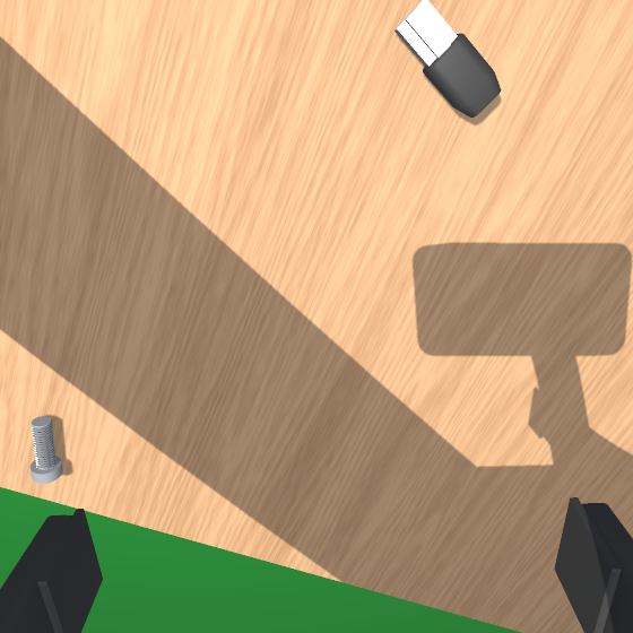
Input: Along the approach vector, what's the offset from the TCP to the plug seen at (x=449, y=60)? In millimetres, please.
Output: 114 mm
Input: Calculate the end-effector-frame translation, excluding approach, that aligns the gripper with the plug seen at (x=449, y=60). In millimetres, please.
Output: right 39 mm, then up 76 mm
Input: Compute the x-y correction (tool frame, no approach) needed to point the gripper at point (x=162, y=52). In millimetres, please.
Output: left 51 mm, then up 78 mm
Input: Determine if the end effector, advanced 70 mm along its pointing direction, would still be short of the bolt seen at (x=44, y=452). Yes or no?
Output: yes
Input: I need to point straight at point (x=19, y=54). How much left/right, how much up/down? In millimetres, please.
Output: left 97 mm, then up 78 mm
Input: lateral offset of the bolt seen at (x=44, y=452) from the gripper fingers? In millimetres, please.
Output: left 116 mm
